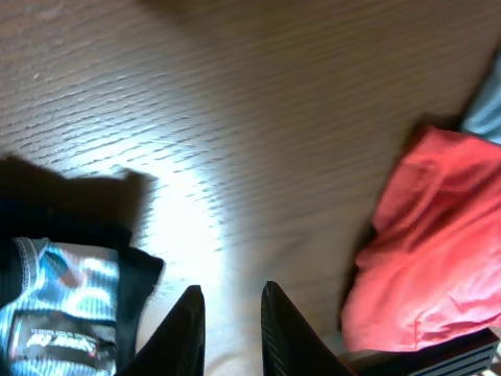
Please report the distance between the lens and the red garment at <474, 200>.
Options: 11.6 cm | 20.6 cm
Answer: 20.6 cm
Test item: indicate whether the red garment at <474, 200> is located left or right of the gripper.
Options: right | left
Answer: right
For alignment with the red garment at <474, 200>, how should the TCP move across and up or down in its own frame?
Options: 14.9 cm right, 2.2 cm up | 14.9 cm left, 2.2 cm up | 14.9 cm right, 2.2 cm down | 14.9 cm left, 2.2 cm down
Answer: 14.9 cm right, 2.2 cm down
